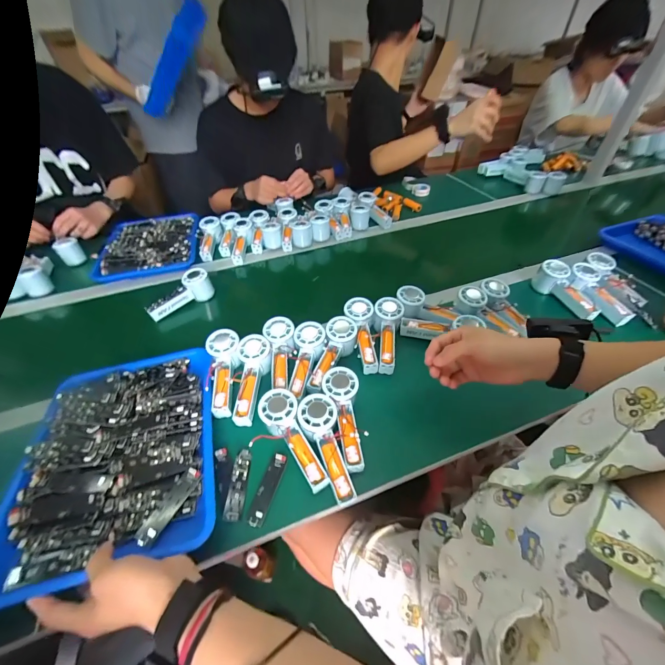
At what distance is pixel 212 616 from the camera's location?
0.292 m

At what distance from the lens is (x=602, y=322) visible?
640mm

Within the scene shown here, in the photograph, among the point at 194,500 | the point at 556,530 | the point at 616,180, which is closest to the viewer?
the point at 556,530

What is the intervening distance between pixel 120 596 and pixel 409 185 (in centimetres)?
129.0

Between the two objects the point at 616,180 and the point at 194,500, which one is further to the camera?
the point at 616,180

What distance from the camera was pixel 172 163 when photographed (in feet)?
4.507

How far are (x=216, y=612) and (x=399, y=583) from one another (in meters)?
0.310

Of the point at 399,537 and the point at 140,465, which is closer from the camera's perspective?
the point at 140,465

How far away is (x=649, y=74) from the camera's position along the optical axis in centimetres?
94.3

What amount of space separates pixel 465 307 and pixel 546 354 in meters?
0.247

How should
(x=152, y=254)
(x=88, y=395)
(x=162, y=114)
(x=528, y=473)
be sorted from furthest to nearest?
(x=162, y=114) > (x=152, y=254) > (x=88, y=395) > (x=528, y=473)

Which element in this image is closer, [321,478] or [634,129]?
[321,478]

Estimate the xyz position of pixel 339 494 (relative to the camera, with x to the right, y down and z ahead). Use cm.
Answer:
(0.9, 21.0, 40.0)

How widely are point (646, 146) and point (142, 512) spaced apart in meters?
2.011

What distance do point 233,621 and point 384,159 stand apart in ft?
3.747

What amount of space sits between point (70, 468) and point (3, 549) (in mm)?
94

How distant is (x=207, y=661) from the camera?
271 mm

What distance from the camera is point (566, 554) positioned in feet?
0.712

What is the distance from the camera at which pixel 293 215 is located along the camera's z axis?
2.938 ft

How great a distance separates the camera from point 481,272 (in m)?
1.561

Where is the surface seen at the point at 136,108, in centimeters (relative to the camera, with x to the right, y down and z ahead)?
(-72.9, -83.3, 115.0)

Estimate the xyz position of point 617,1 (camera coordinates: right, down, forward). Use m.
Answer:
(1.245, -1.442, 1.348)

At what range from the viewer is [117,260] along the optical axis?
785 mm
